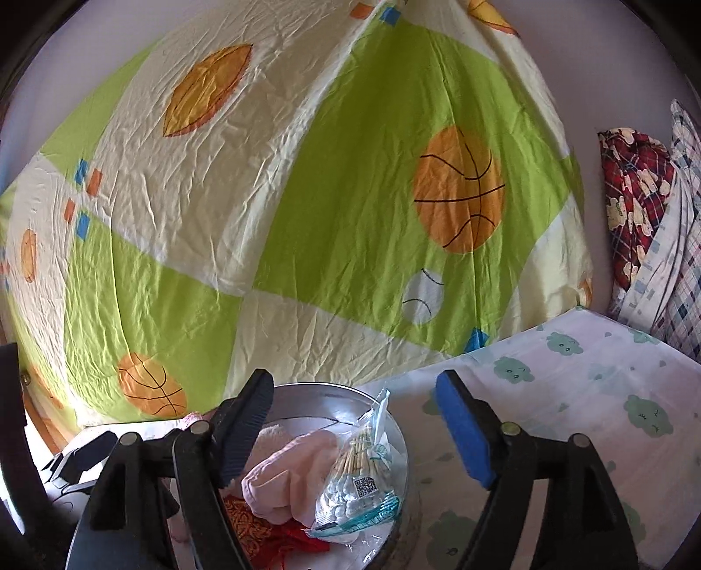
Depth reading at the surface at <154, 242>? Tell me briefly. Answer: 10.8 inches from the camera.
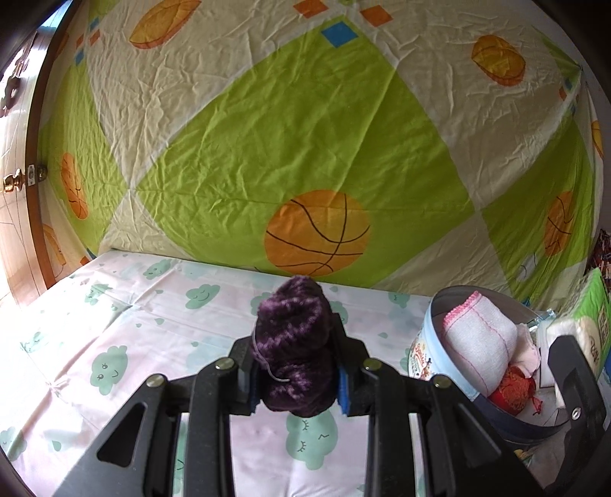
Depth reading at the surface at <300, 129>? Tell me briefly. Answer: 10.0 inches from the camera.
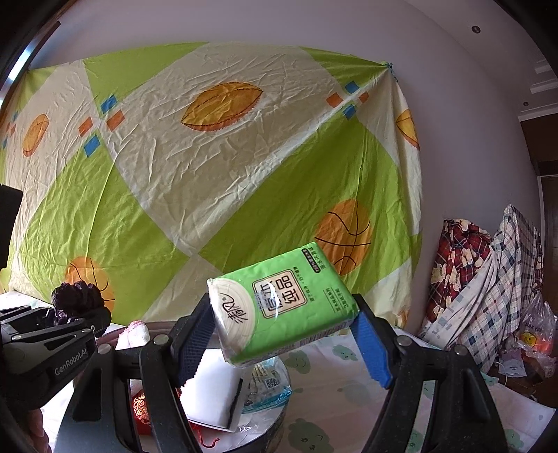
Depth reading at the surface at <313, 107>? Tell me briefly. Answer: 15.5 inches from the camera.
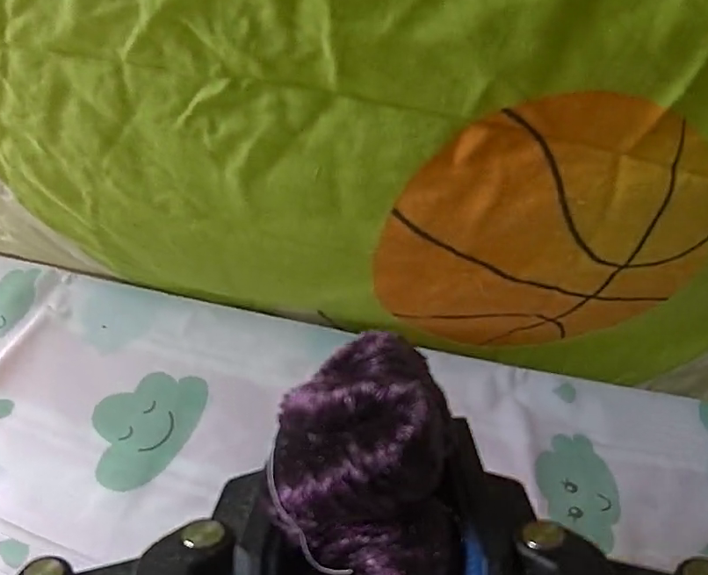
Depth reading at the surface at <263, 291>? Tell me briefly. Answer: 9.9 inches from the camera.
